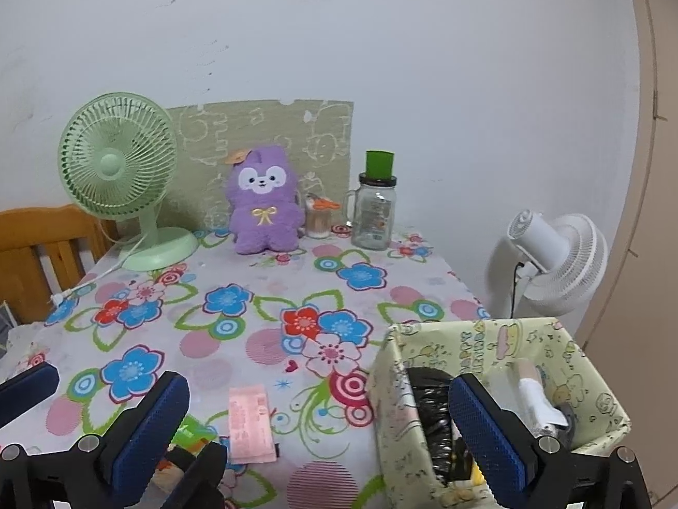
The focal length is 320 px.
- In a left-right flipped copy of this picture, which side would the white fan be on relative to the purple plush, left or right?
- left
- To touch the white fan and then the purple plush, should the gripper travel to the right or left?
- left
